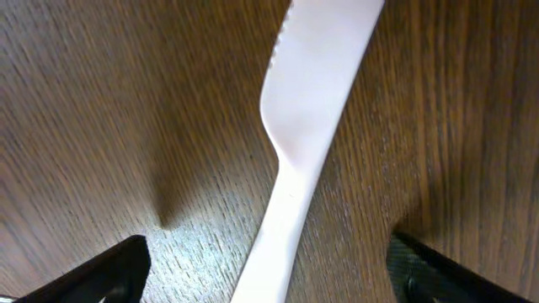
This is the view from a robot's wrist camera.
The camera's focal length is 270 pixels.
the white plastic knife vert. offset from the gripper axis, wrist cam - Up by 71 millimeters
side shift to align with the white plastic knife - Right by 16 millimeters
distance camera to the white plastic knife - 70 millimeters
